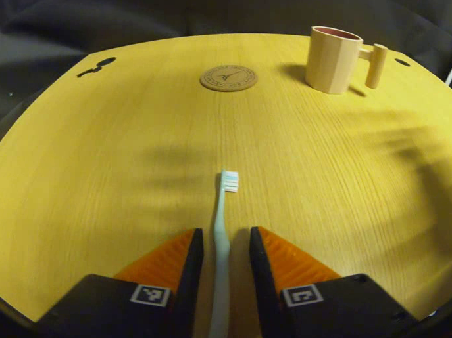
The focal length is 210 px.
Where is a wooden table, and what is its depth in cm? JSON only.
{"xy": [83, 167], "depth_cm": 19.6}
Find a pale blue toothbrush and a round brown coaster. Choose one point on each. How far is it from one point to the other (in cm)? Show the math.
Pale blue toothbrush: at (220, 245), depth ≈ 13.2 cm
Round brown coaster: at (228, 78), depth ≈ 31.9 cm
Difference across the image ≈ 20.1 cm
Depth difference = 31.9 - 13.2 = 18.7 cm
Distance = sqrt(difference across the image^2 + depth difference^2) = sqrt(20.1^2 + 18.7^2) = 27.5 cm
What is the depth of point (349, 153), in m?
0.195
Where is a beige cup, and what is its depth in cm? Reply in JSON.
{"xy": [333, 60], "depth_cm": 23.7}
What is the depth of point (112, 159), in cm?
20.5
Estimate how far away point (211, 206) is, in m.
0.164
